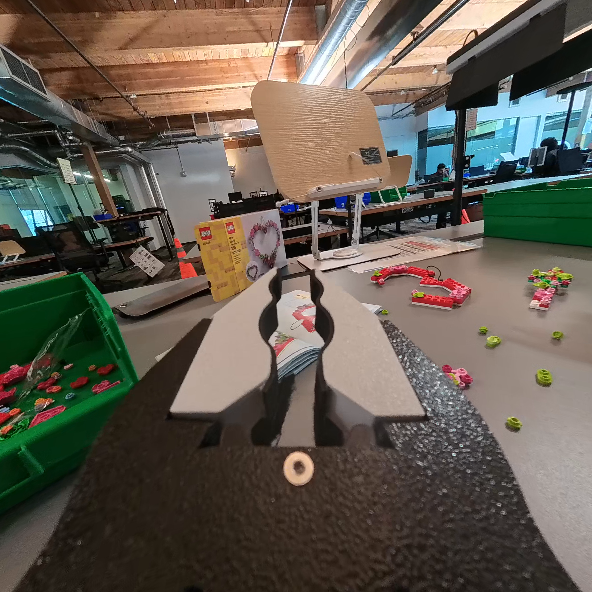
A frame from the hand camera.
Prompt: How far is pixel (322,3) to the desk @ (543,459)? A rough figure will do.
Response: 5.5 meters

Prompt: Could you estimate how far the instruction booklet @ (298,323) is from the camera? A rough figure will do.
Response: 0.3 meters

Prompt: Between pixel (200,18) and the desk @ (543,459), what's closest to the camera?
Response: the desk @ (543,459)

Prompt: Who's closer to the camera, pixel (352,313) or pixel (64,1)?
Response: pixel (352,313)

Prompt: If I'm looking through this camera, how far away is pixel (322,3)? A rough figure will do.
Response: 3.6 meters

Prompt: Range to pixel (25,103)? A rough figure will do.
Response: 3.3 meters

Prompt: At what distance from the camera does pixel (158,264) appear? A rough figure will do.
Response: 3.9 meters

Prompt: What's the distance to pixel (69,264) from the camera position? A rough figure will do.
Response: 3.4 meters

